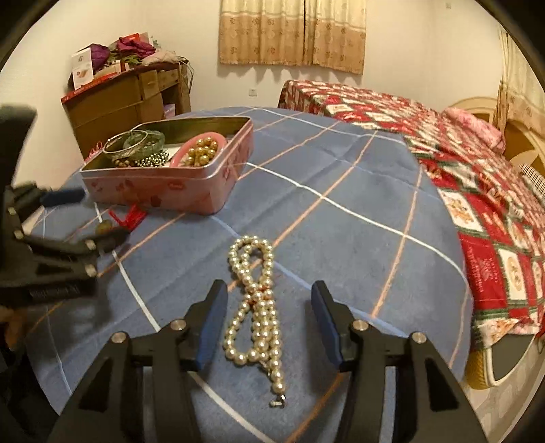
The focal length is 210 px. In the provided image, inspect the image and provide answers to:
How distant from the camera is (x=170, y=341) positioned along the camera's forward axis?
65mm

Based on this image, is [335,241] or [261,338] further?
[335,241]

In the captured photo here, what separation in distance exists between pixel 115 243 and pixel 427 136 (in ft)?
2.15

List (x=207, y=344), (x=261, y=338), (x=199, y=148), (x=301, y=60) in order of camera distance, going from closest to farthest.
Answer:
(x=207, y=344) → (x=261, y=338) → (x=199, y=148) → (x=301, y=60)

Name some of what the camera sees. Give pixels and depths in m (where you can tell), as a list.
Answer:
- red patterned cover [477,177]
- pink tin [164,191]: 0.171 m
- wooden cabinet [126,99]: 0.781 m
- pearl necklace [255,307]
- curtain [293,34]

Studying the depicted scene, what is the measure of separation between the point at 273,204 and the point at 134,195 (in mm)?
143

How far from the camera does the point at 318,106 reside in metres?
0.63

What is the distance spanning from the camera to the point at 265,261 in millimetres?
147

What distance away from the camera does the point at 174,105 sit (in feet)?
4.57

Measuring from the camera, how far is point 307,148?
27.8 cm

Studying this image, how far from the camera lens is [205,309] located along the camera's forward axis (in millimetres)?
88

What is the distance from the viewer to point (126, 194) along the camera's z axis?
0.594ft

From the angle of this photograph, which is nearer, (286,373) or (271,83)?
(286,373)

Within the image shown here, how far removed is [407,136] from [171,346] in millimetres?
519

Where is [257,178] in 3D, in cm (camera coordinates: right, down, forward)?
(-1.0, -5.9, 22.4)

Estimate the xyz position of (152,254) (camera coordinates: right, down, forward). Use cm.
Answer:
(-9.3, 1.8, 15.2)

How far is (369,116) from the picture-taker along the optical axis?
0.45 metres

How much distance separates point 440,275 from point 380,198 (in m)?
0.10
